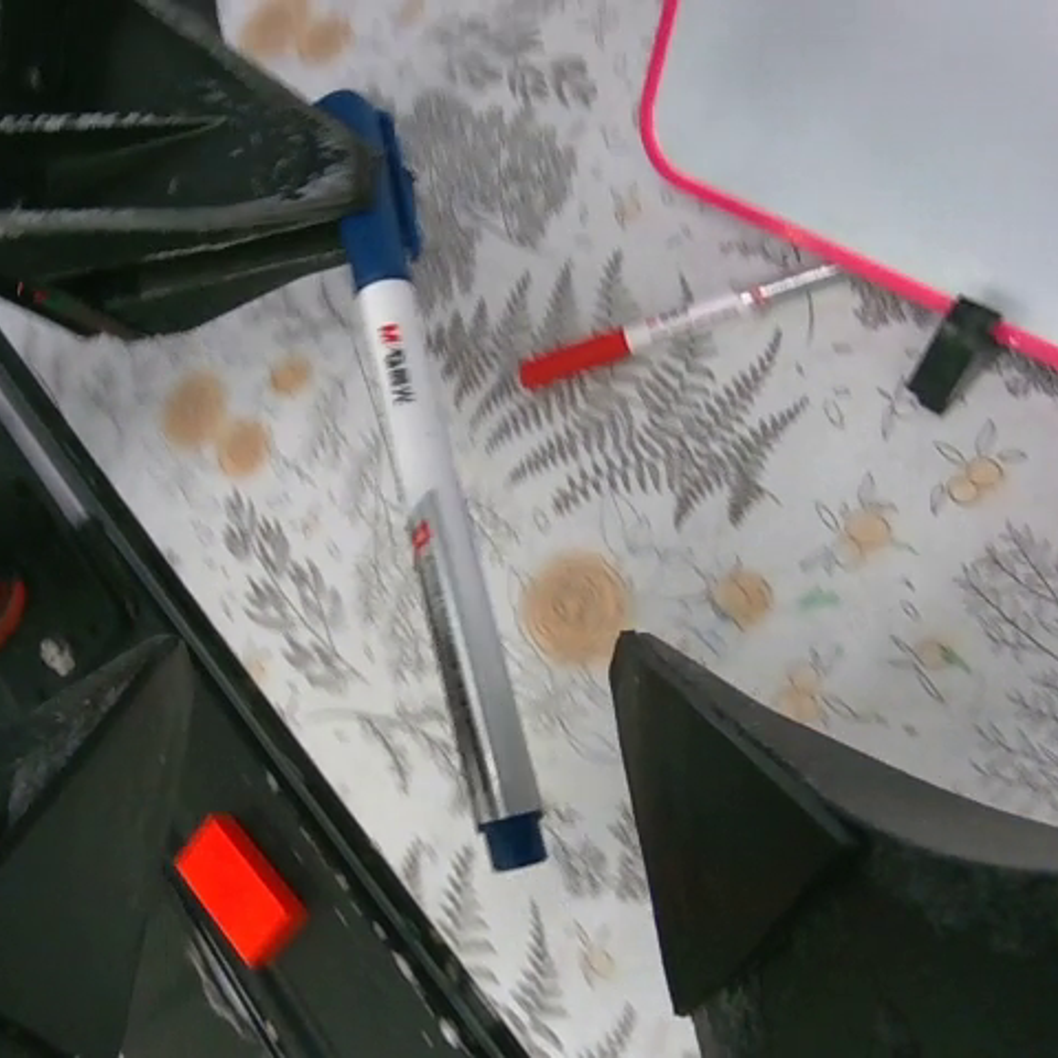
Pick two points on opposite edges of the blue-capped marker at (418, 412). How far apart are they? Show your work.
Actual span: about 13.7 cm
Edges: (353, 94), (513, 866)
Apparent span = sqrt((513 - 353)^2 + (866 - 94)^2) = 788 px
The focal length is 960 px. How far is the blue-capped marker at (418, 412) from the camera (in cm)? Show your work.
Depth = focal length * actual span / apparent span = 960 * 13.7 / 788 = 16.7 cm
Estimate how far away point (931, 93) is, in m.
0.267
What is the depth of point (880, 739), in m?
0.283
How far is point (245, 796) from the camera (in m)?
0.380
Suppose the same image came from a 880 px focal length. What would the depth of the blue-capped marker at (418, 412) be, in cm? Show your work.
Depth = focal length * actual span / apparent span = 880 * 13.7 / 788 = 15.3 cm
